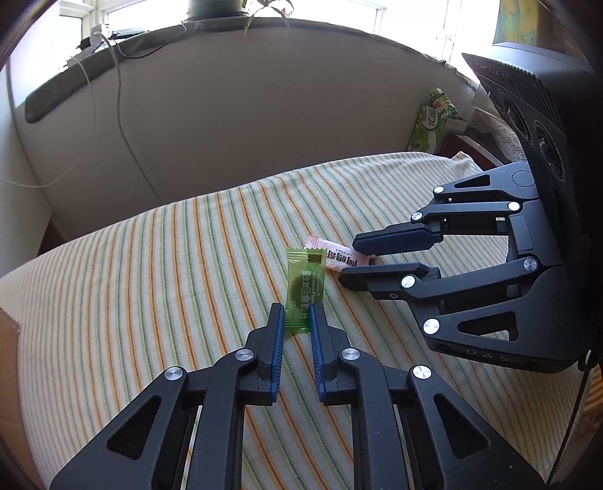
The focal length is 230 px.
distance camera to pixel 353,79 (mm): 467
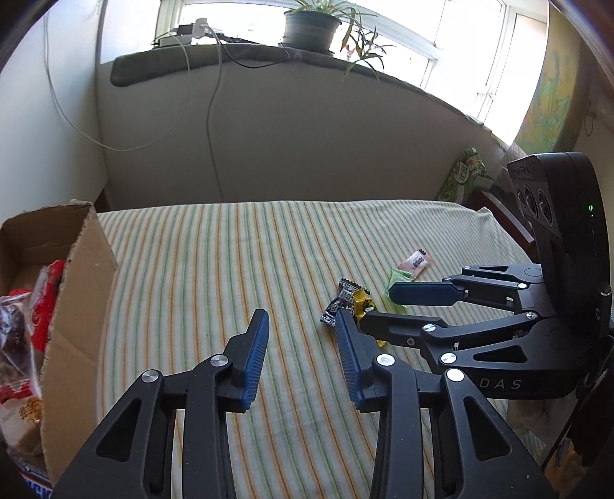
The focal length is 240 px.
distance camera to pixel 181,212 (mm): 220
